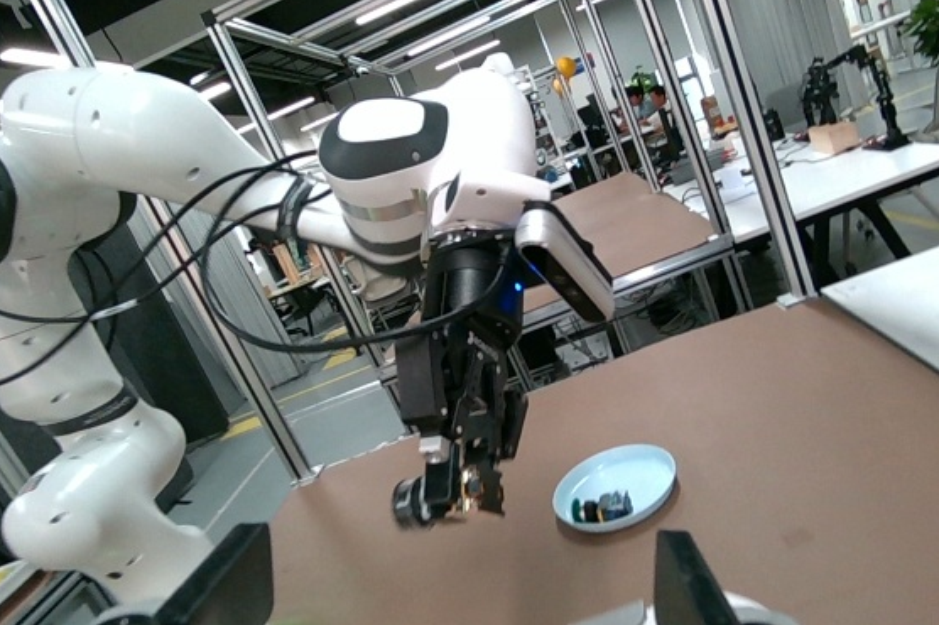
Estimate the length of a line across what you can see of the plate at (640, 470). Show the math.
Physical size ≈ 18.4 cm
Opposite edges: (558, 518), (673, 460)
Size in pixels = √((673 − 558)² + (518 − 460)²) = 129 px
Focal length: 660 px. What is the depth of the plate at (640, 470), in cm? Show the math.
Depth = focal length × physical size ÷ size in pixels = 660 × 18.4 ÷ 129 = 94.1 cm
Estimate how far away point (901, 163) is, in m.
2.027
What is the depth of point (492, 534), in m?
0.968
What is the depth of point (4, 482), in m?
1.535
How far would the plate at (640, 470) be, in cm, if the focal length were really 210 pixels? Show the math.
Depth = focal length × physical size ÷ size in pixels = 210 × 18.4 ÷ 129 = 30.0 cm
